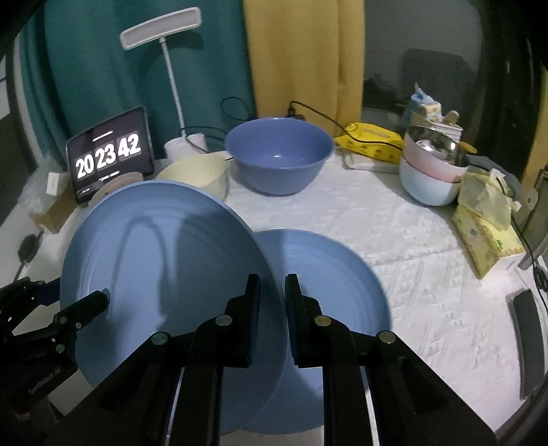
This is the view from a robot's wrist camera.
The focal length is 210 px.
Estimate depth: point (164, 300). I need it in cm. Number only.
13
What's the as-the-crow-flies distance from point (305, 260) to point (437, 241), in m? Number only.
0.20
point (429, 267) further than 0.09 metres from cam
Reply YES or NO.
YES
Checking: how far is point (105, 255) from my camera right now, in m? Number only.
0.13
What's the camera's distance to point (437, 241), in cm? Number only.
23
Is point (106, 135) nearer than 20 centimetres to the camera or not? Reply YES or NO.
NO
